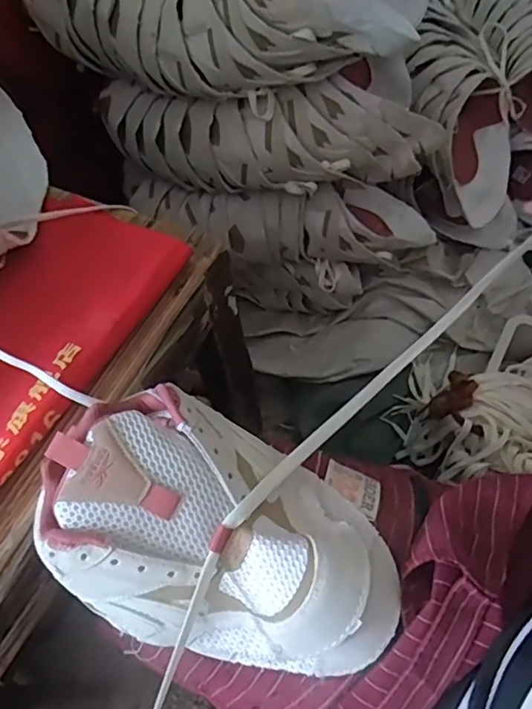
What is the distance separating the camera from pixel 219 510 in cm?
32.8

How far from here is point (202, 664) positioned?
37.0cm

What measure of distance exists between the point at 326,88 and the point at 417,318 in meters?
0.38

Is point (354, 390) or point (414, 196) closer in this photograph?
point (354, 390)

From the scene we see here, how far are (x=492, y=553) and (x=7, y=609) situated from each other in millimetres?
312

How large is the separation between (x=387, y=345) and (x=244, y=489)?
0.57m

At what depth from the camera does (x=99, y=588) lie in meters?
0.32

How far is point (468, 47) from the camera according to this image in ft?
2.81

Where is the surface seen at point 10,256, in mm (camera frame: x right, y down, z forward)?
(-207, -80, 452)

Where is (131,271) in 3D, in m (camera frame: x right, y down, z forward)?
(-0.103, -0.063, 0.428)

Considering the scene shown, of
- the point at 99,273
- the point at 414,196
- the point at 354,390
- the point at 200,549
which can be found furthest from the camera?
the point at 414,196

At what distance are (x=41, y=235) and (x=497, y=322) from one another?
0.69 metres

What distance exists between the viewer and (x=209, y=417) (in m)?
0.36

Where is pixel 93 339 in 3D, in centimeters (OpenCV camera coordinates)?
(-12.4, -1.1, 40.2)

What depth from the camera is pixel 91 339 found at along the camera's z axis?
1.323 ft

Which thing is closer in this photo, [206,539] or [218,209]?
[206,539]

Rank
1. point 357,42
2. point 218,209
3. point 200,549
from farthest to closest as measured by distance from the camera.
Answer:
point 218,209 > point 357,42 > point 200,549

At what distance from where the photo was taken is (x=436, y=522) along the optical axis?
343 millimetres

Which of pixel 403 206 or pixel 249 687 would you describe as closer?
pixel 249 687

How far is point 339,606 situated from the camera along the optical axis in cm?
30.8

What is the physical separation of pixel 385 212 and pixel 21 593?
71.9cm

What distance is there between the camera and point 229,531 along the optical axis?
326mm
